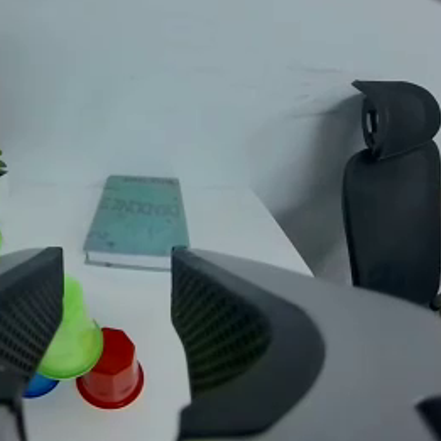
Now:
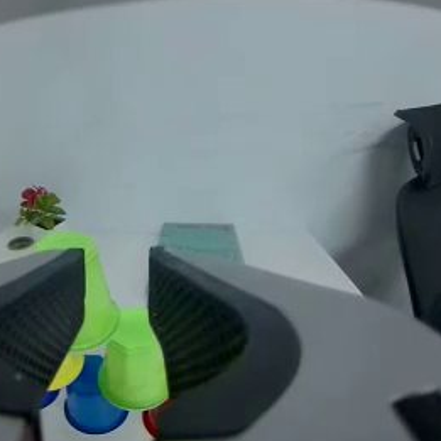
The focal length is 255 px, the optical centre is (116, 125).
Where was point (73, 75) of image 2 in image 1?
[15, 16]
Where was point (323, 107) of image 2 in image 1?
[278, 69]
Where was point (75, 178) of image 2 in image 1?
[17, 128]
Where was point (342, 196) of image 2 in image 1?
[288, 160]
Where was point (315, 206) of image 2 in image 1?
[260, 167]
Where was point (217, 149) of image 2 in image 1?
[164, 103]
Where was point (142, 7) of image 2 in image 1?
out of view
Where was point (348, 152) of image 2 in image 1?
[299, 117]
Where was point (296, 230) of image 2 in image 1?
[240, 189]
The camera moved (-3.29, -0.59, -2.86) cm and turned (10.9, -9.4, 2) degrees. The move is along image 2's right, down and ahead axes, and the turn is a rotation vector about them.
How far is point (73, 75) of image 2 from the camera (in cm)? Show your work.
Same point in image 1: (15, 16)
Lens distortion: too large to triangulate
Depth by eye ≈ 61.3 cm
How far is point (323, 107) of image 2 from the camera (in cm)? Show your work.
Same point in image 1: (278, 69)
Lens distortion: too large to triangulate
Depth by eye ≈ 49.2 cm
